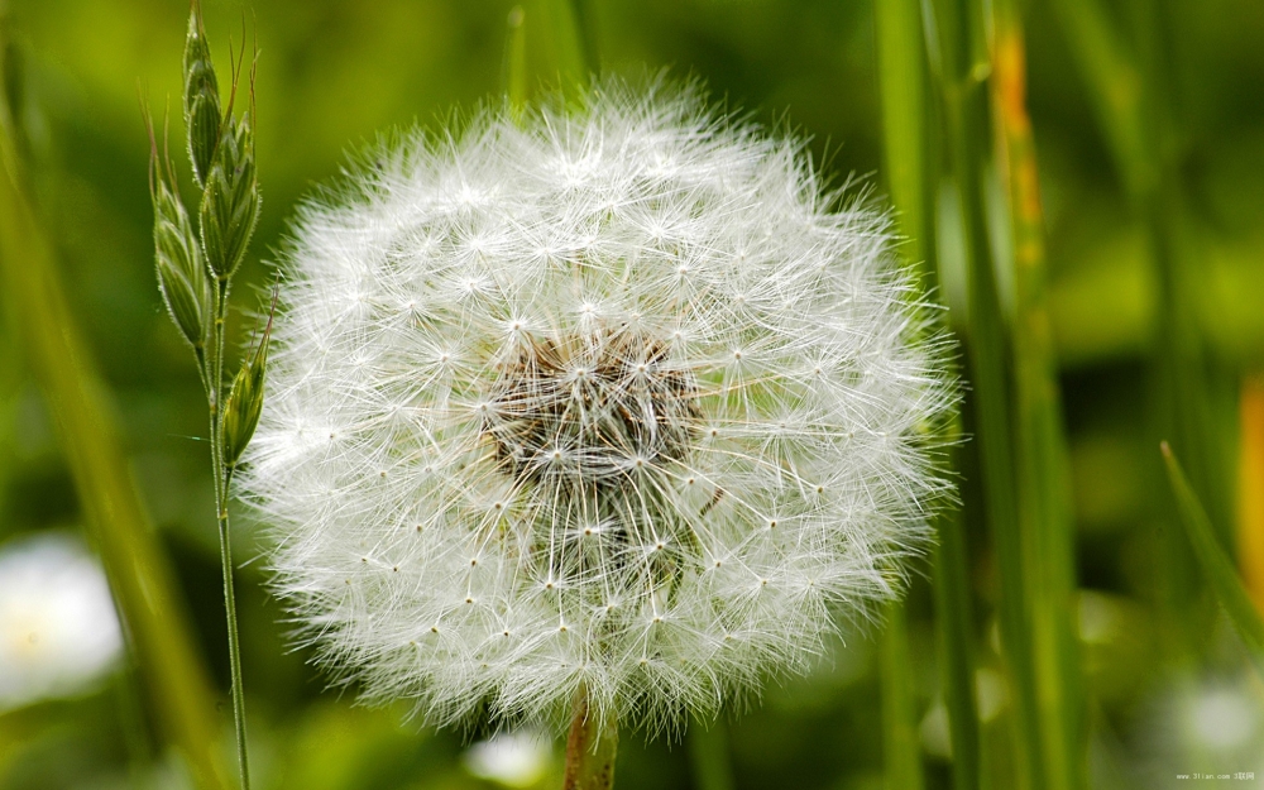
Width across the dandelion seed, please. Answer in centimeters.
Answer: 4.6
